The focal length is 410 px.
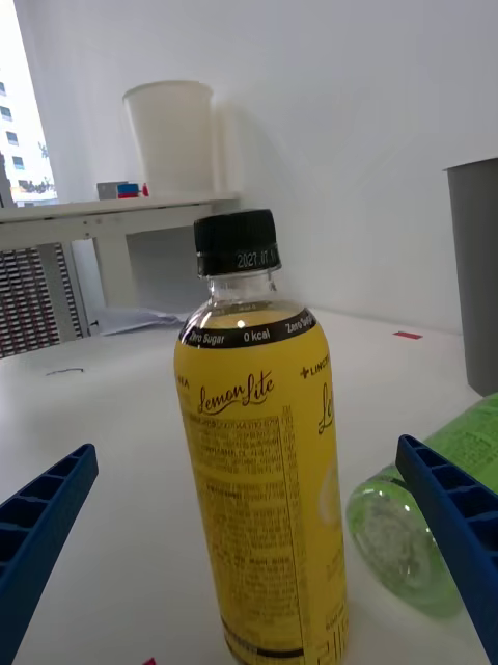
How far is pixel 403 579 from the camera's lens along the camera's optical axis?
210 mm

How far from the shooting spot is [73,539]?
0.292 m

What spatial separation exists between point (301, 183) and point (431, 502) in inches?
30.19

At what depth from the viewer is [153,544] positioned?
0.278m

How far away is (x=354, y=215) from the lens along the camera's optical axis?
714 mm

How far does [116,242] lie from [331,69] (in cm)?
57.2

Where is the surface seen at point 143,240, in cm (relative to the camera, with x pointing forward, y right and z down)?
(124.0, -31.7, -28.3)

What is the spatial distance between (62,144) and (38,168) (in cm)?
56.6

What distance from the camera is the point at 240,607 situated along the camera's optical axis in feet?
0.555

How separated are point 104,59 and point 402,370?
1.552 m

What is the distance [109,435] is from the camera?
17.21 inches

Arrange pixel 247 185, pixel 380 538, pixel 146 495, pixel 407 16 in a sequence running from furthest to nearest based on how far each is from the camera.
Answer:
pixel 247 185
pixel 407 16
pixel 146 495
pixel 380 538

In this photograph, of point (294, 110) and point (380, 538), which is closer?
point (380, 538)

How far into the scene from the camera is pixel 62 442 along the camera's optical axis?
43.5 cm

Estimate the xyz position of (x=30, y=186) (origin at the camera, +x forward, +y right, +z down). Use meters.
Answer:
(2.653, -1.427, -0.966)

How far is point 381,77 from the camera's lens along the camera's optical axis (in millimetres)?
605

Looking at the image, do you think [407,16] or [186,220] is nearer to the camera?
[407,16]

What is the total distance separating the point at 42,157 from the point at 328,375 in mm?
3042

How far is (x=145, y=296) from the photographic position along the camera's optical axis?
134.3cm

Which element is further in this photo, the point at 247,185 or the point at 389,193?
the point at 247,185

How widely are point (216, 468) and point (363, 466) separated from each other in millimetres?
219

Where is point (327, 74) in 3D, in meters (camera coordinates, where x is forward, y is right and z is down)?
(0.683, 0.135, -0.439)

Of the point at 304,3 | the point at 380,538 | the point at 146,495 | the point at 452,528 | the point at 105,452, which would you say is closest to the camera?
the point at 452,528
